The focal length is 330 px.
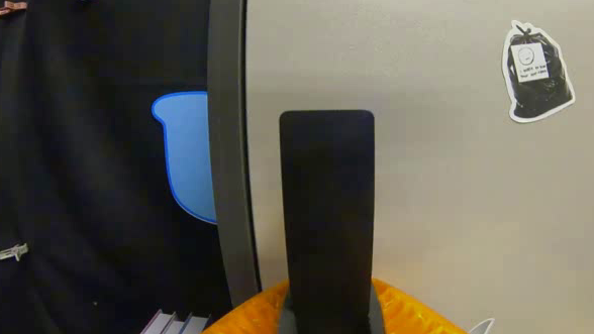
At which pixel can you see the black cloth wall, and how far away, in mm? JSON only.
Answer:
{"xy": [84, 153], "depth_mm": 621}

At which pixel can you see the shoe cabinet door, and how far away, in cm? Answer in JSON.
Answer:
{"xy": [447, 22], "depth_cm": 11.2}

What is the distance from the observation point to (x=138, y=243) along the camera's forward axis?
660 millimetres

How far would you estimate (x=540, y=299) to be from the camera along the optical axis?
138 mm

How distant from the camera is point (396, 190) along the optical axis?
131 millimetres

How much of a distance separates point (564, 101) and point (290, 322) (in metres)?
0.158

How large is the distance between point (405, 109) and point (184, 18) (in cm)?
59.9

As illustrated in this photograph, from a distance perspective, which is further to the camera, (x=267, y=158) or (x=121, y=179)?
(x=121, y=179)

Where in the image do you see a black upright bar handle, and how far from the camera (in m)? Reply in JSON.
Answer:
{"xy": [325, 214], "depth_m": 0.099}

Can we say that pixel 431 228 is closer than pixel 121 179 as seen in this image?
Yes

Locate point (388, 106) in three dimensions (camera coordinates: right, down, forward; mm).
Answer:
(35, -27, 123)

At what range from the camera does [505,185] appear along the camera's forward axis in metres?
0.125

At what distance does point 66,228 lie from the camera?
2.107 ft

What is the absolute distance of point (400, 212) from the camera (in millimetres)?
133

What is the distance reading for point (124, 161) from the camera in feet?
2.071

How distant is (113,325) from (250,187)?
0.858 metres

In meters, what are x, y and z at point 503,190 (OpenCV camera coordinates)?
(0.090, 0.013, 0.126)

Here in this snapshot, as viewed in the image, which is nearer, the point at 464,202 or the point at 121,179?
the point at 464,202

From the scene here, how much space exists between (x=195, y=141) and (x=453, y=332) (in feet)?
1.903

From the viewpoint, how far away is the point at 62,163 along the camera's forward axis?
61.9cm
